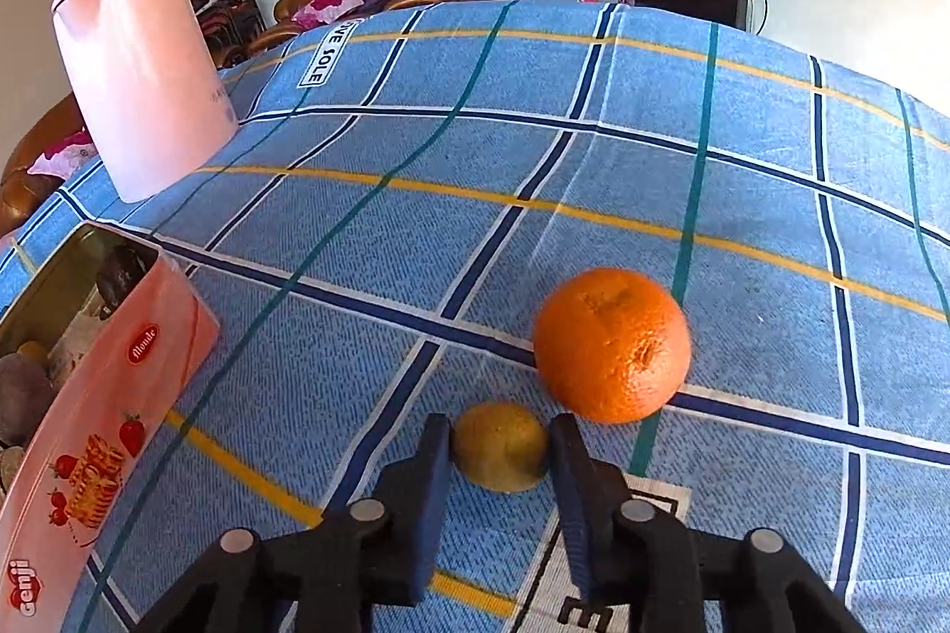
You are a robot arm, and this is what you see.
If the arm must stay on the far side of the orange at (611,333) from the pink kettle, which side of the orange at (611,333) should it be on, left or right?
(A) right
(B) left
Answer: (A)
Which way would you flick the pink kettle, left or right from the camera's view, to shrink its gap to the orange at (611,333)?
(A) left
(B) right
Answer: (B)
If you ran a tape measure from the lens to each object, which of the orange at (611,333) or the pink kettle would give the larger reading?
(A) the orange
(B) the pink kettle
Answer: (B)
